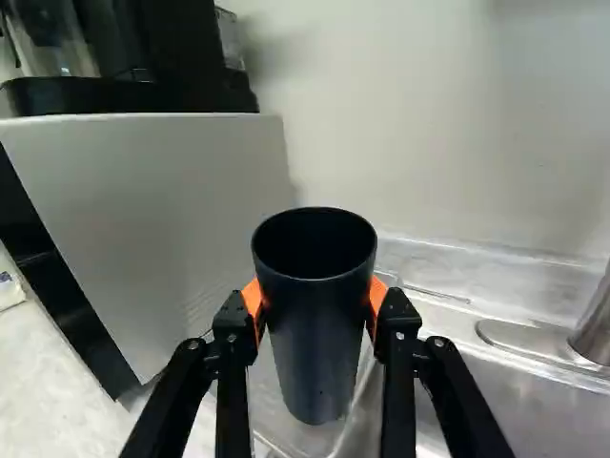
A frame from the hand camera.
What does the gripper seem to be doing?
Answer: Holding a cup near a sink
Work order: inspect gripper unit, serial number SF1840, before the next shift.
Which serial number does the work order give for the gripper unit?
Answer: SF1840
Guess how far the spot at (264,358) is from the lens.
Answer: 29.8cm
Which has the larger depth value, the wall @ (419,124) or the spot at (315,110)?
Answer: the spot at (315,110)
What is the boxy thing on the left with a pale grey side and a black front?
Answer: A kitchen appliance, perhaps a microwave
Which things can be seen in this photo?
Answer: A dark cup, a two-fingered gripper, a metal sink with part of a faucet, a boxy appliance, a countertop and a pale wall.
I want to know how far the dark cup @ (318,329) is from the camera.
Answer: 11.3cm
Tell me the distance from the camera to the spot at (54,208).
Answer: 18.4cm
